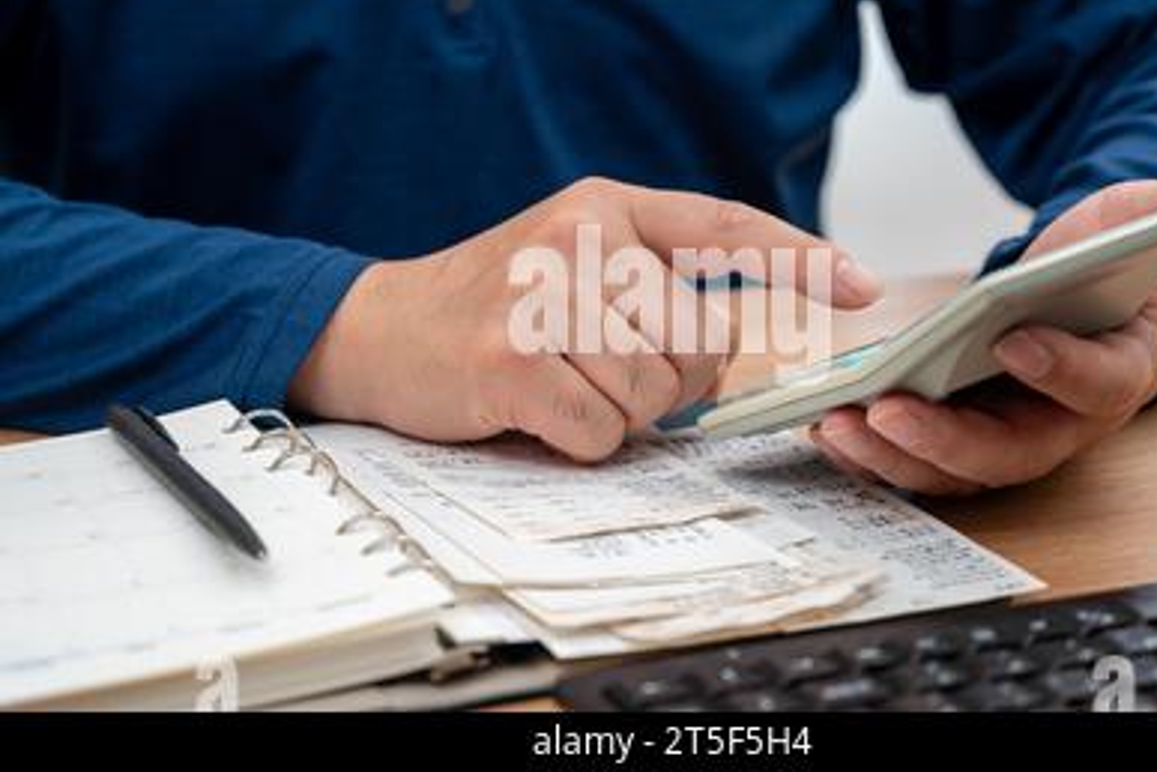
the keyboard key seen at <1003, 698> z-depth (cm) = 80.7
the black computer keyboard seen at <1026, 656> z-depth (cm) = 83.6
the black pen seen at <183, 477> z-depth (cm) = 93.5
